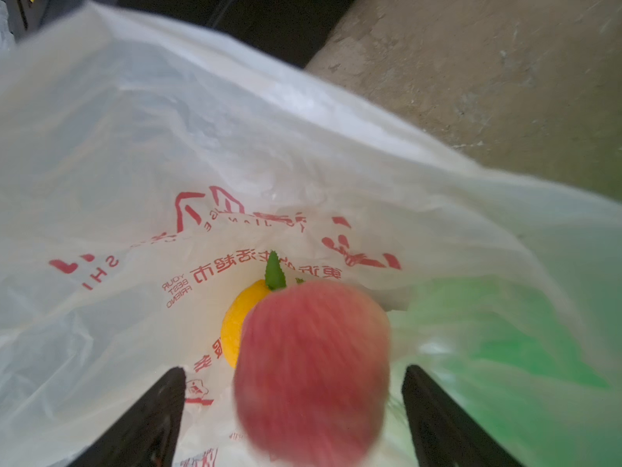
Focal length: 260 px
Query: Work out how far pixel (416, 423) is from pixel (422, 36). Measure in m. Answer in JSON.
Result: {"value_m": 0.278}
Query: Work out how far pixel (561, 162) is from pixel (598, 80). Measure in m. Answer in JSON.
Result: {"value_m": 0.054}
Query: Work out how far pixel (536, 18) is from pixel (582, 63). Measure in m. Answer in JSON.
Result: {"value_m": 0.047}
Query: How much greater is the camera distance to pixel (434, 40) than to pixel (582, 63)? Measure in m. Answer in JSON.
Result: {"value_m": 0.041}
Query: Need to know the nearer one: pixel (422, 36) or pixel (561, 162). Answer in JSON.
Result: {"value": "pixel (561, 162)"}
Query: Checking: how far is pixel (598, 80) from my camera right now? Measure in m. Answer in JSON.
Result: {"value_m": 0.193}
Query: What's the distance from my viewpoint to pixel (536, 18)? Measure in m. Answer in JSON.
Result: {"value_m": 0.210}
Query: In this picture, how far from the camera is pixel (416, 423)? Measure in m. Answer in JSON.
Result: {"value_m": 0.089}
